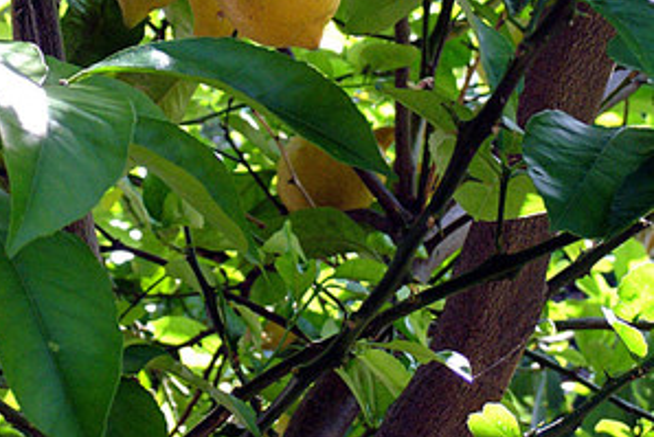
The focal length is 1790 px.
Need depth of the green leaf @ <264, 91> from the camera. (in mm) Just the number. 708
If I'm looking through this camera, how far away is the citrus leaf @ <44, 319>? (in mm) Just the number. 655
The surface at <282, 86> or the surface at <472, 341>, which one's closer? surface at <282, 86>
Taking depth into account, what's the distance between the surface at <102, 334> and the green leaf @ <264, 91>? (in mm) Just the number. 118
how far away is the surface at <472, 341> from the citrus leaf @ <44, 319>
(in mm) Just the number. 537
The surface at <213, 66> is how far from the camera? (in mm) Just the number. 703
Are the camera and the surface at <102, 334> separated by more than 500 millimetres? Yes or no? Yes
